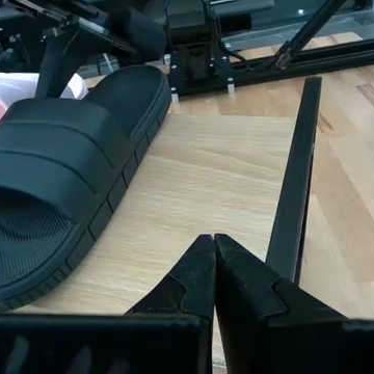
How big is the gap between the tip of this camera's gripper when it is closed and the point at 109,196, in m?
0.111

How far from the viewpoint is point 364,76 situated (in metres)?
0.597

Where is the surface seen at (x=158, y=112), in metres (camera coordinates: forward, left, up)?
(0.270, 0.023, 0.059)

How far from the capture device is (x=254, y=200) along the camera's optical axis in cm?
21.3

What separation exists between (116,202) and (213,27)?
46.6 centimetres

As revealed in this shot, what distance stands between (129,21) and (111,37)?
1.8 cm

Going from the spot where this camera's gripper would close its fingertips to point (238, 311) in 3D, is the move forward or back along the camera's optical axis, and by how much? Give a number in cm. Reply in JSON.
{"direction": "back", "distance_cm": 3.6}

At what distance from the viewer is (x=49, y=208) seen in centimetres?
18.9

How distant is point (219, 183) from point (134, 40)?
13.0 cm

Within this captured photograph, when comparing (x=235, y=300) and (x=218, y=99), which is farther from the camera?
(x=218, y=99)

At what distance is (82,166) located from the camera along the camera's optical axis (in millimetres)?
186

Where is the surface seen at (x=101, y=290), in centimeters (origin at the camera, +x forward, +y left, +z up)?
(18.0, 4.6, -5.6)

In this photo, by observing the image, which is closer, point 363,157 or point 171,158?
point 171,158

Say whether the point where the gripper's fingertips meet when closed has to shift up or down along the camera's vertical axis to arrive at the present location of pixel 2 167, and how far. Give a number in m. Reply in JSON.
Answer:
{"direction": "up", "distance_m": 0.031}

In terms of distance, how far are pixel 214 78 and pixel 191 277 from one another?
0.609 meters

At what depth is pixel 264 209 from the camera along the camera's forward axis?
0.662ft

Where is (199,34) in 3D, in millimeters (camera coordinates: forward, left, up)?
(591, -21, 267)

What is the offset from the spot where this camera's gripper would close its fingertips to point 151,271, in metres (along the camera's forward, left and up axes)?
(0.075, 0.028, -0.026)

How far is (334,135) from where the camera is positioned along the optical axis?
484 mm

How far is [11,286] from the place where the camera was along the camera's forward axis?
0.157 m

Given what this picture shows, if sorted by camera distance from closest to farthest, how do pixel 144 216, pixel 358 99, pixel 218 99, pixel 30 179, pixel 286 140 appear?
pixel 30 179 → pixel 144 216 → pixel 286 140 → pixel 358 99 → pixel 218 99

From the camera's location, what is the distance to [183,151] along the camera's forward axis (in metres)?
0.269

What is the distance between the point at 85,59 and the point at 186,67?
417mm

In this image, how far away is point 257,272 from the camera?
0.077 metres

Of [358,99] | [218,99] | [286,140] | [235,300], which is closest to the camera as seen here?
[235,300]

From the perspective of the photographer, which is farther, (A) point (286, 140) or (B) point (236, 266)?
(A) point (286, 140)
